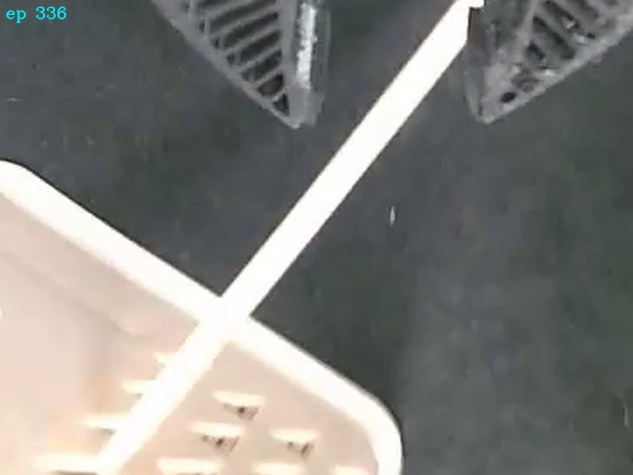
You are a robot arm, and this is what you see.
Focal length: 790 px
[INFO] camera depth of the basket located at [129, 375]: 16.6 centimeters
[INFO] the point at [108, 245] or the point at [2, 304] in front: the point at [2, 304]
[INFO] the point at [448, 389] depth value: 20.0 centimeters
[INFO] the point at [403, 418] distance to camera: 20.4 centimeters
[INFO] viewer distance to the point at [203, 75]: 19.6 centimeters
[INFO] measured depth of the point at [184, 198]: 20.3 centimeters
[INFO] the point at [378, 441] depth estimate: 20.5 centimeters
